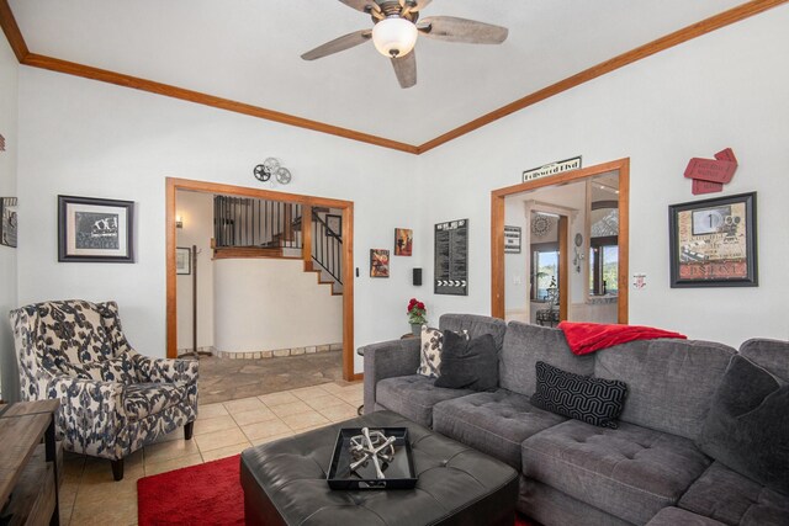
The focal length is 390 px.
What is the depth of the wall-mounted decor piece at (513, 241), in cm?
456.6
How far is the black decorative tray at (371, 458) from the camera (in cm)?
159.8
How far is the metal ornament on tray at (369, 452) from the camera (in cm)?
171.8
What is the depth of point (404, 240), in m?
5.14
